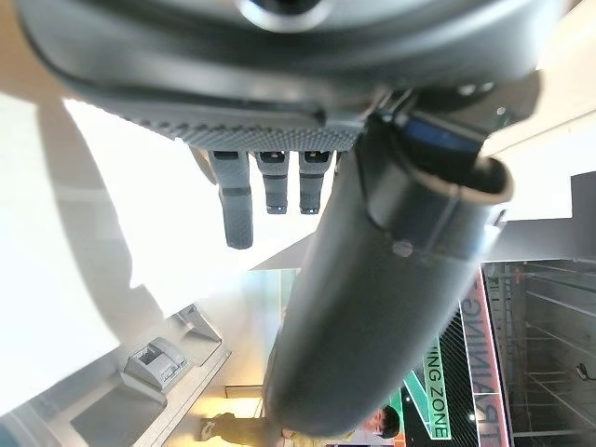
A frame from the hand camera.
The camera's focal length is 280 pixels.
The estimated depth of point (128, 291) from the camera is 132 millimetres.
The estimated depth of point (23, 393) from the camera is 92 millimetres.
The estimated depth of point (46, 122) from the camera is 92 millimetres.
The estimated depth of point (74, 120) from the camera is 101 millimetres.
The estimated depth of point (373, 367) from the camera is 76 millimetres.
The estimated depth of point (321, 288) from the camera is 73 millimetres.
